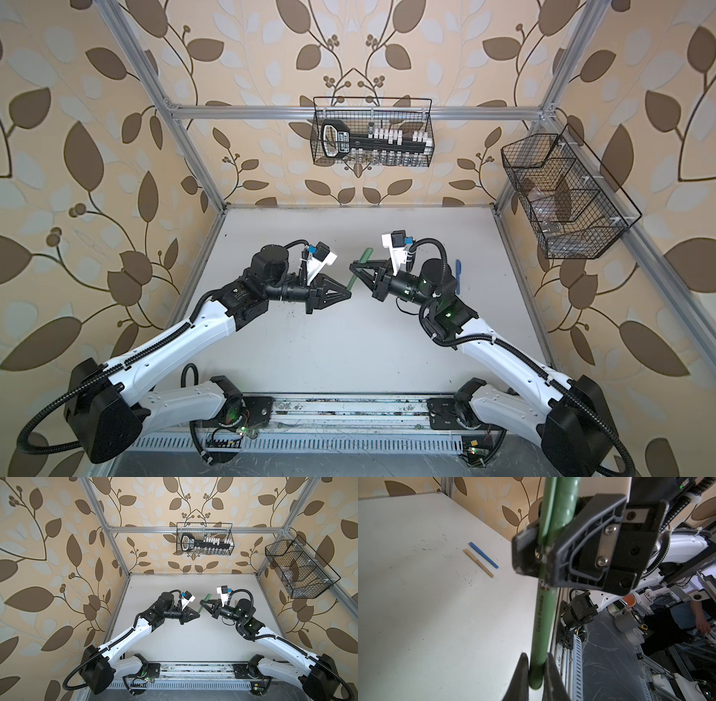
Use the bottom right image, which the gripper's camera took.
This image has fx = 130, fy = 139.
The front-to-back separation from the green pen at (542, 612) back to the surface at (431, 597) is 0.24 metres.
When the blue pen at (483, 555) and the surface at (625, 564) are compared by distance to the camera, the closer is the surface at (625, 564).
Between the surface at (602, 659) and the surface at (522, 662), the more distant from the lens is the surface at (602, 659).
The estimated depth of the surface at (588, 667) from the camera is 0.44 metres.
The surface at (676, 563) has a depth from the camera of 0.29 metres.
